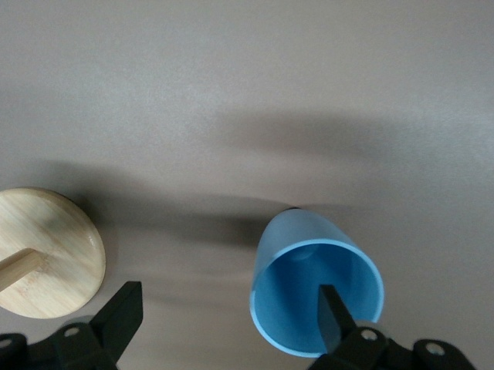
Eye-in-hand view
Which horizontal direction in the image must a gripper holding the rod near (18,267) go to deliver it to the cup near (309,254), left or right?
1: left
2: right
2
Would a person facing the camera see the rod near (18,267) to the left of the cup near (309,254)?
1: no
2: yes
1
